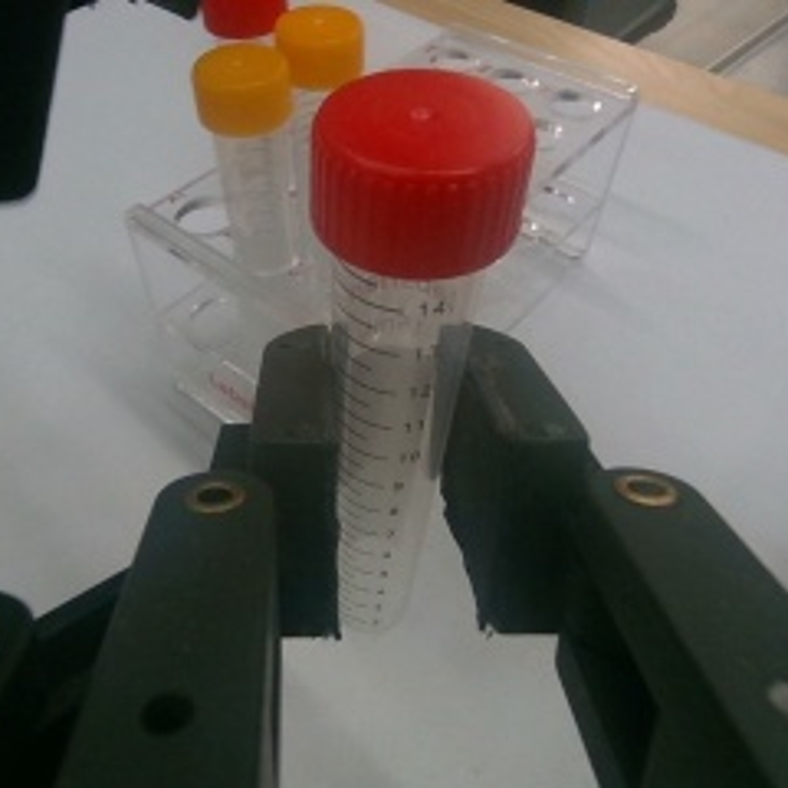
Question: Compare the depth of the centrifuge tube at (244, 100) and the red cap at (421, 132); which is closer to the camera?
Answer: The red cap is closest.

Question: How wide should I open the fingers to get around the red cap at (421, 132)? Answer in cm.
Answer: About 1.8 cm, judging by the image.

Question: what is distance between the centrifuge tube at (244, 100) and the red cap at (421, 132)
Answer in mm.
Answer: It comes to 100 mm.

